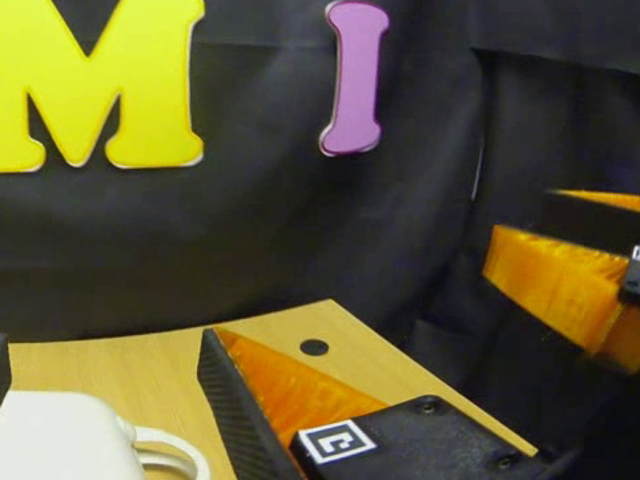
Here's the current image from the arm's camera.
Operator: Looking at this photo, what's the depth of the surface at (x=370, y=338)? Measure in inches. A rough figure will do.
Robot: 31
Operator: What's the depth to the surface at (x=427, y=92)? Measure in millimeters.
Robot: 821
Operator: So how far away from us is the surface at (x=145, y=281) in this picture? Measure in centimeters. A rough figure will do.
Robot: 62
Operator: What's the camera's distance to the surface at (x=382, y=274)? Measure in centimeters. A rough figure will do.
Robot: 94
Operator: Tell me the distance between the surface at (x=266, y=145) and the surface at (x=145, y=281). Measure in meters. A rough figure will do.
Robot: 0.31
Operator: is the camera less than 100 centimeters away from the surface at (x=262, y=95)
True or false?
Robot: true
